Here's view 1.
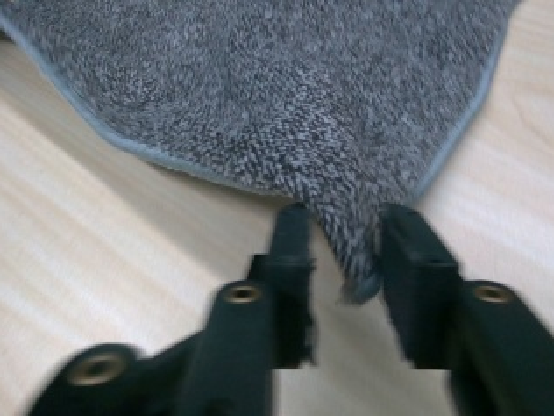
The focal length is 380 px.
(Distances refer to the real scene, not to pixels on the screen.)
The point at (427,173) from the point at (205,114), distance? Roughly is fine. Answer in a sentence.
I'd say 10 centimeters.
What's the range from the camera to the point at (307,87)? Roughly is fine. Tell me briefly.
Around 16 centimeters.
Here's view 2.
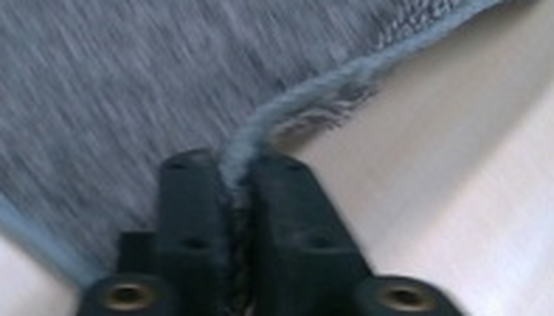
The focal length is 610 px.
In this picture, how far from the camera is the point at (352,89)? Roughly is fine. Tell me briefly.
Around 15 centimeters.
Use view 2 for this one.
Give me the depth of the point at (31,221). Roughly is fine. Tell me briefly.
Estimated at 13 centimeters.
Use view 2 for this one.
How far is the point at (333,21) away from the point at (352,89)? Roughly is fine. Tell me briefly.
Approximately 3 centimeters.
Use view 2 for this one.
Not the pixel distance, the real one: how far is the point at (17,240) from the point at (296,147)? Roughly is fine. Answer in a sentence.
The distance is about 7 centimeters.
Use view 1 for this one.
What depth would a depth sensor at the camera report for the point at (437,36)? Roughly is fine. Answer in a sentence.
I'd say 18 centimeters.
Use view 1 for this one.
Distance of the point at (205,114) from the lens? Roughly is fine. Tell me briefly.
17 centimeters, roughly.
